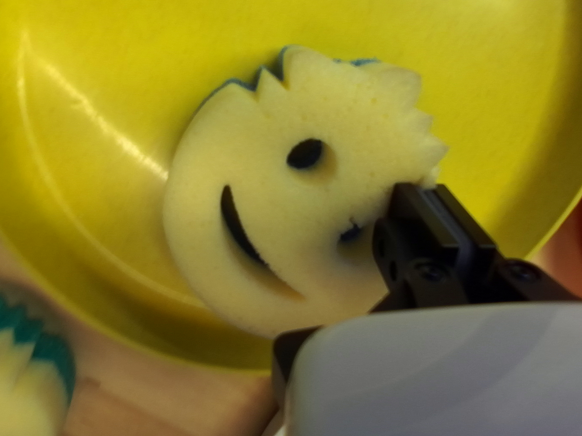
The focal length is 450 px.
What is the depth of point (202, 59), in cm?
17.0
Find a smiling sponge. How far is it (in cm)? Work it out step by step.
Pixel: (302, 141)
Opposite edges: (235, 325), (351, 61)
Size in the image = √((351 - 235)² + (325 - 61)²) = 288 px
Actual size ≈ 10.5 cm
Depth = focal length · actual size / size in the image = 450 · 10.5 / 288 = 16.4 cm
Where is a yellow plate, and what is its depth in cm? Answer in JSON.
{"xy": [76, 67], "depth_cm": 16.5}
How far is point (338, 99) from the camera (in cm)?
14.6
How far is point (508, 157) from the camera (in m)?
0.199
